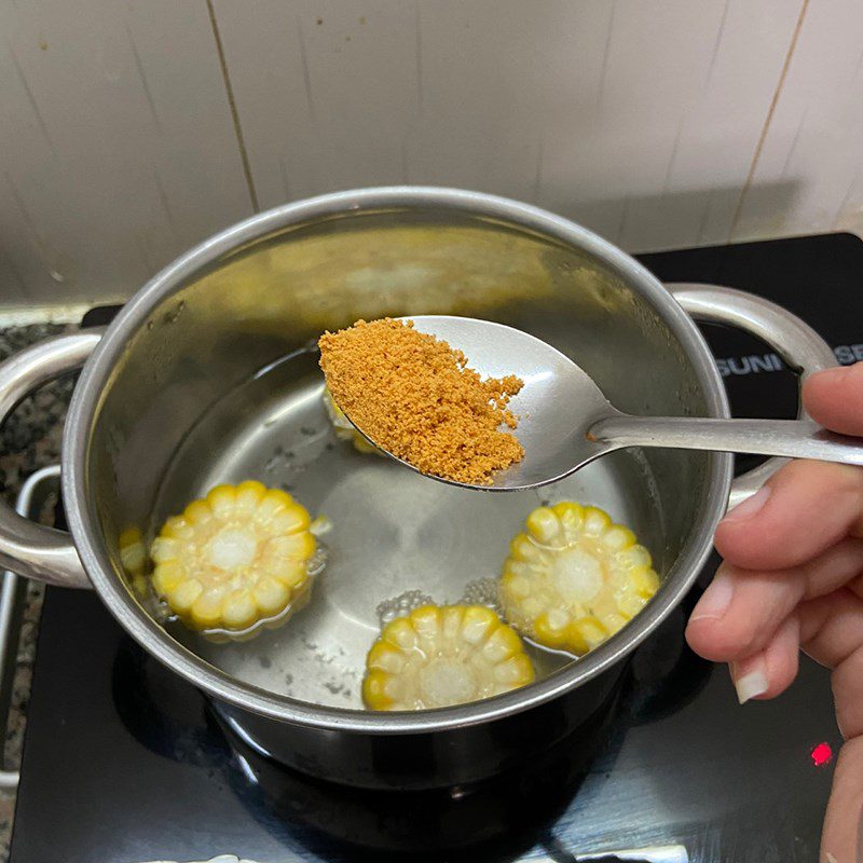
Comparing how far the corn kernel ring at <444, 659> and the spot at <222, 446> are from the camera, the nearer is the corn kernel ring at <444, 659>.
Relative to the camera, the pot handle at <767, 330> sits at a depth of 35.4 cm.
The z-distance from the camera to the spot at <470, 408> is 36.9 cm.
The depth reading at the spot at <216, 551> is 40.7 cm.
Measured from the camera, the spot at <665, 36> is 38.6 cm away.
